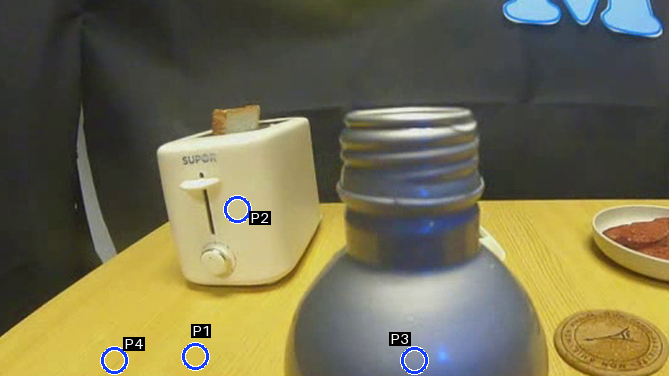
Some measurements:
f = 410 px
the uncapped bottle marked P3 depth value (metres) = 0.074
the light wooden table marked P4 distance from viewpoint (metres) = 0.277
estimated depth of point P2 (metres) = 0.359
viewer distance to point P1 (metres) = 0.277
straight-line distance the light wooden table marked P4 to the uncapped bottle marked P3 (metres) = 0.307
